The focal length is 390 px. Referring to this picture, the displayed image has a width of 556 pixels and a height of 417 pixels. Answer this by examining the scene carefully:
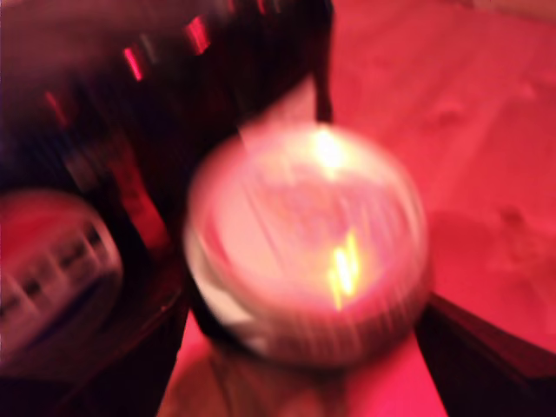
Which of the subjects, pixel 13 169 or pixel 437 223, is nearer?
pixel 13 169

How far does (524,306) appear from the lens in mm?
204

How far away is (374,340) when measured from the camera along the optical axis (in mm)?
77

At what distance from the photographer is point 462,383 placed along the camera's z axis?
100 millimetres

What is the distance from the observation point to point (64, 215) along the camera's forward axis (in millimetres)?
129

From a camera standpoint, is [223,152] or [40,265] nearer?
[40,265]

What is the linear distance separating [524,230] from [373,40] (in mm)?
271

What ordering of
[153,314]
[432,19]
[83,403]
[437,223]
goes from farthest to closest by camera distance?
[432,19] → [437,223] → [153,314] → [83,403]

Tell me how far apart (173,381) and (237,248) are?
0.405 feet

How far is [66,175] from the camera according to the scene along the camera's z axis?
0.412 ft

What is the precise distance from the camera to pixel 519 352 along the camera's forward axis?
0.086m

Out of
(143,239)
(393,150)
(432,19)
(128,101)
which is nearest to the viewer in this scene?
(128,101)

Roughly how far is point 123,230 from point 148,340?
2.29 inches

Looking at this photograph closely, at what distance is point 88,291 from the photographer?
14.6 cm

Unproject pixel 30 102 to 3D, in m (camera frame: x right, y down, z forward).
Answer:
(-0.075, -0.033, 0.118)

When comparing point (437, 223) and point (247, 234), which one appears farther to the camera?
point (437, 223)

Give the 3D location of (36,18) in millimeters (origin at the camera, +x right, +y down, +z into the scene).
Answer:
(-99, -78, 156)

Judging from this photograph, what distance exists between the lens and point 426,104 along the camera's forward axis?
0.334 meters

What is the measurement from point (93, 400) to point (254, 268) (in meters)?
0.043

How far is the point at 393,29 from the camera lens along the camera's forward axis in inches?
17.20

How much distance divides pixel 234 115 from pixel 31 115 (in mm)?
81

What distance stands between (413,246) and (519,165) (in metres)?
0.242

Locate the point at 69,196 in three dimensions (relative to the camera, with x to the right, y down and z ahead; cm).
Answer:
(-7.0, -0.5, 12.9)
